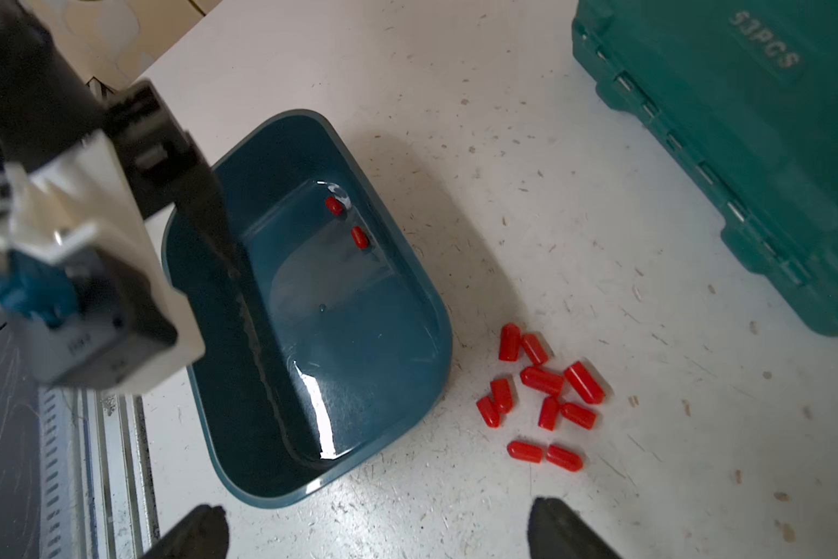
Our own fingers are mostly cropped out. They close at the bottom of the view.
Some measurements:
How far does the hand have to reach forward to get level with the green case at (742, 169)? The green case at (742, 169) is 5.2in ahead.
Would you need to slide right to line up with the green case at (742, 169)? Yes
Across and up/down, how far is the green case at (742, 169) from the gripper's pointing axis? Go 7.2in to the right and 2.7in up.
